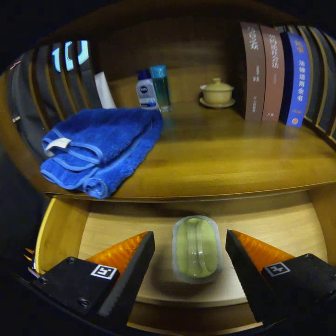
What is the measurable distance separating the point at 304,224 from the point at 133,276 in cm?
27.1

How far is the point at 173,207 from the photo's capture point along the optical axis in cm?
26.1

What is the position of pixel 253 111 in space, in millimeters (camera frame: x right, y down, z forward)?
(157, -127, 240)

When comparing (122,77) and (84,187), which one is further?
(122,77)

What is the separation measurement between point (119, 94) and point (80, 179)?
35.4 cm

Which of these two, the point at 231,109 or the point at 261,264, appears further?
the point at 231,109

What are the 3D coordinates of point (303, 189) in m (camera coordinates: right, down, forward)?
(0.153, 0.027, 0.123)

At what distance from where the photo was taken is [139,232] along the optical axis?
9.43 inches

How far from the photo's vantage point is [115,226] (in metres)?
0.258

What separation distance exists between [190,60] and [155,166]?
13.36 inches

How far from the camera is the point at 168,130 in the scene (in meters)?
0.273

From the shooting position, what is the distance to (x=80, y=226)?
25.5 centimetres

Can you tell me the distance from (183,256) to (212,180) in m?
0.131

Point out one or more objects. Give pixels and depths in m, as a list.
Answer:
- box (196,250): 0.180 m
- countertop (233,158): 0.181 m

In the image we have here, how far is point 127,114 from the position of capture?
21.9 centimetres

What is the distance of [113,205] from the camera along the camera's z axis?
29.5 centimetres

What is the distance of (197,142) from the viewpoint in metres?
0.224

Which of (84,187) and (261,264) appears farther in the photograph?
(84,187)
